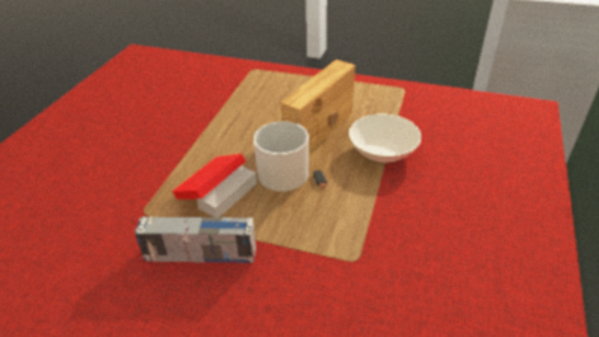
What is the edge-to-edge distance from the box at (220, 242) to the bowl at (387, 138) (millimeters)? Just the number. 285
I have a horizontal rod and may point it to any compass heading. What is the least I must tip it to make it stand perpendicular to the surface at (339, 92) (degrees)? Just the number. 0
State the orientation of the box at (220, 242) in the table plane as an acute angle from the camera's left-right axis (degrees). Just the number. 2
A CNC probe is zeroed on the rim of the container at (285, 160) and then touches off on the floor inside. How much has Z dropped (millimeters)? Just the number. 87
